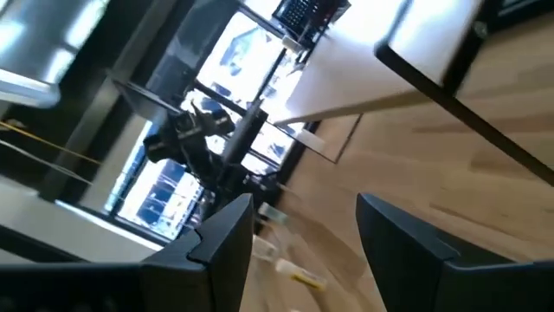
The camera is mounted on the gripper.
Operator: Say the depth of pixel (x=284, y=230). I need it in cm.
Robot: It's roughly 61.1 centimetres from the lens.
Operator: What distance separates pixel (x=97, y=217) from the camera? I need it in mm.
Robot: Approximately 3234 millimetres.
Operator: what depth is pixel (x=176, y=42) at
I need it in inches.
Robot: It's 129.6 inches away.
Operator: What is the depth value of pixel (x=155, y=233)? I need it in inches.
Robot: The depth is 137.3 inches.
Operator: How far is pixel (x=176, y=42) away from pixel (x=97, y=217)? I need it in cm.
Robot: About 224.3 centimetres.
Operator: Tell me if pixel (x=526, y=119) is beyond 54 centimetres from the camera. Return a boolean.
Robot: False
